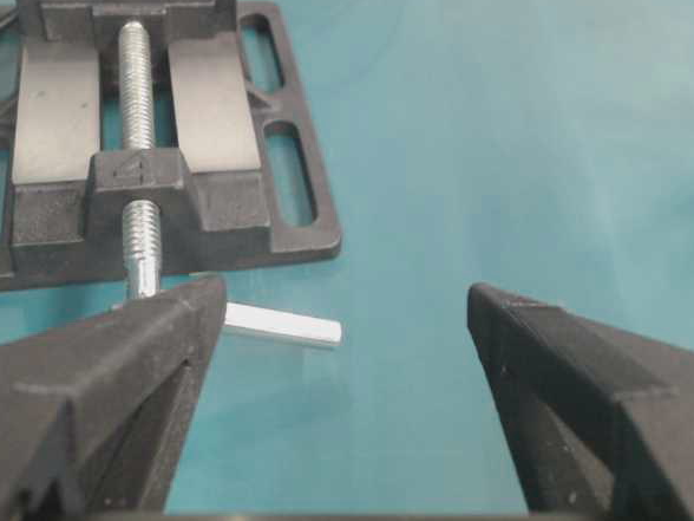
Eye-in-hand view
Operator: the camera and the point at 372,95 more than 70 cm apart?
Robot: Nope
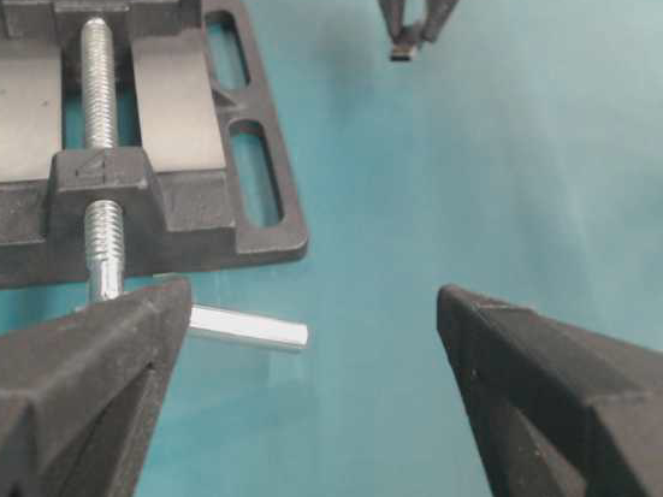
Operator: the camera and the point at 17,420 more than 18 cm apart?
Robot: Nope
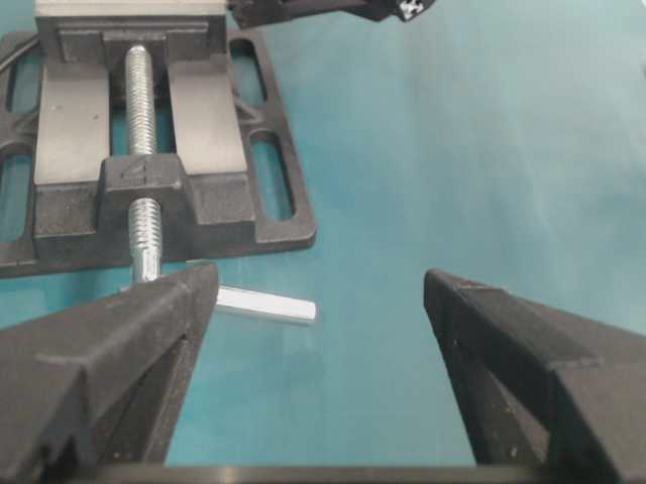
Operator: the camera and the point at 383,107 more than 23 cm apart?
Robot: Yep
